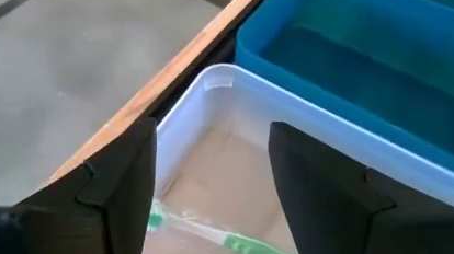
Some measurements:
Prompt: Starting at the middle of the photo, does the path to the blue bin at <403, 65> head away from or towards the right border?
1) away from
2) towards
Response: 2

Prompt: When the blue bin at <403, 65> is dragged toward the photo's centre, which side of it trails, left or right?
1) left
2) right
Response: 2

